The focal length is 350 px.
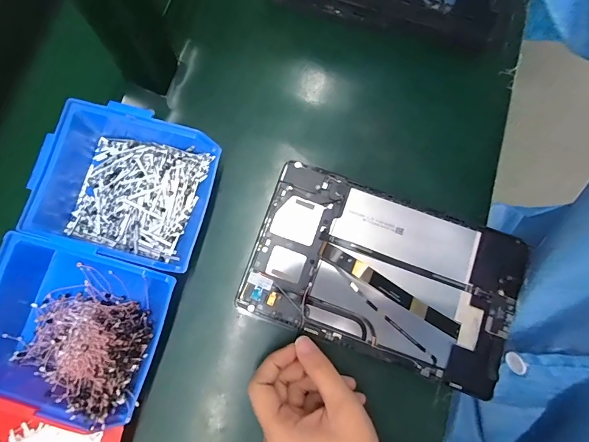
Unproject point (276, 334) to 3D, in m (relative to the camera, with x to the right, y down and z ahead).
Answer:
(-0.018, 0.107, 0.332)

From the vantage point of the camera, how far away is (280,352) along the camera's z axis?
297mm

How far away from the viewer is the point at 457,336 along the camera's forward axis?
0.333 m

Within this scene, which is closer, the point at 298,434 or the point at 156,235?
the point at 298,434

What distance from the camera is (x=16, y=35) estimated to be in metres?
0.571

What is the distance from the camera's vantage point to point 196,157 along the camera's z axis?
0.327m

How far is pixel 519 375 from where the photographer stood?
0.338 m

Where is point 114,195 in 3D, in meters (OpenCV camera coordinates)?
(-0.176, -0.025, 0.332)

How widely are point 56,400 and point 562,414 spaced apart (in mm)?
391

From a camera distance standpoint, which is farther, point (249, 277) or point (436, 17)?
point (436, 17)

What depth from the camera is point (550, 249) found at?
12.67 inches

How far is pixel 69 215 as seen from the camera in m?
0.329

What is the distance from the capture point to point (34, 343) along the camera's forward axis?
301mm

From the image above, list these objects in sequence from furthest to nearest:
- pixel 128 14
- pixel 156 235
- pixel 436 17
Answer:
pixel 436 17, pixel 156 235, pixel 128 14

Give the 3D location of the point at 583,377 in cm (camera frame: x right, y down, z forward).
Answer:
(21.1, 11.5, 27.6)

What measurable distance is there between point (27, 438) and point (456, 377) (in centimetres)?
38.0

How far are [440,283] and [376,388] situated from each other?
0.396ft

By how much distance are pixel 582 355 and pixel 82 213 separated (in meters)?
0.429

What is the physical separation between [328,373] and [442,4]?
0.365 meters

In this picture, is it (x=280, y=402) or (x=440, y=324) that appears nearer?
(x=280, y=402)

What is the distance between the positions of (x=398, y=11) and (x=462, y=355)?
13.43 inches

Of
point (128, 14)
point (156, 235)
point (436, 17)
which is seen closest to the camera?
point (128, 14)

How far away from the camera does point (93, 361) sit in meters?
0.260
